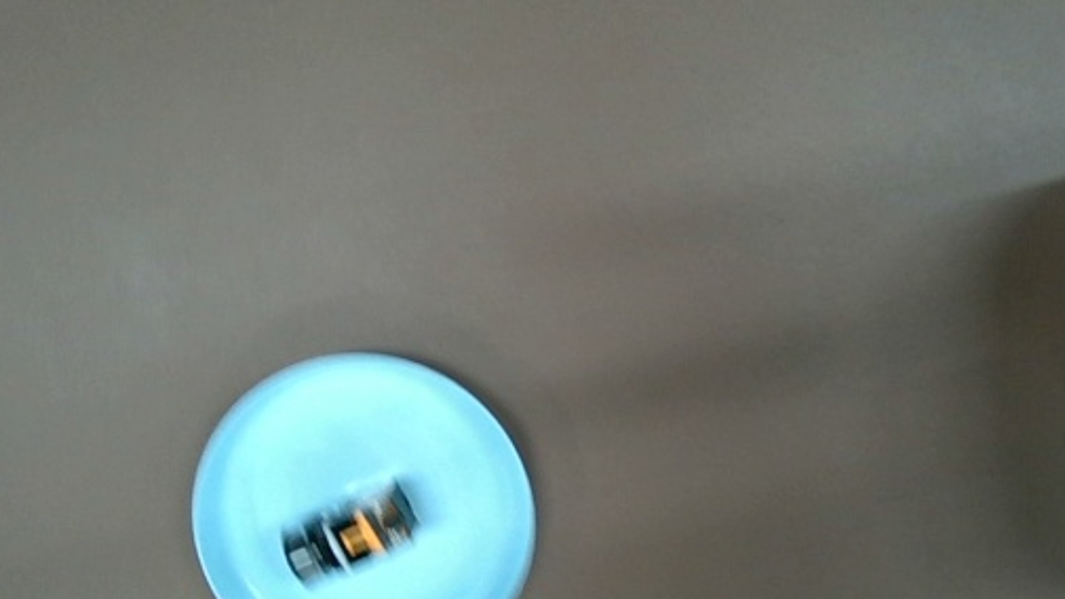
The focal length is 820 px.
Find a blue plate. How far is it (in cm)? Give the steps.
Position in the image: (340, 424)
Opposite edges: (192, 518), (532, 518)
Span in pixels = 532 − 192 = 340 px
True span ≈ 18.8 cm
Depth = focal length × true span / span in pixels = 820 × 18.8 / 340 = 45.3 cm
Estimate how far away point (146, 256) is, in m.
0.436
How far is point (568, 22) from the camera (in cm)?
43.2
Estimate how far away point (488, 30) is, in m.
0.429
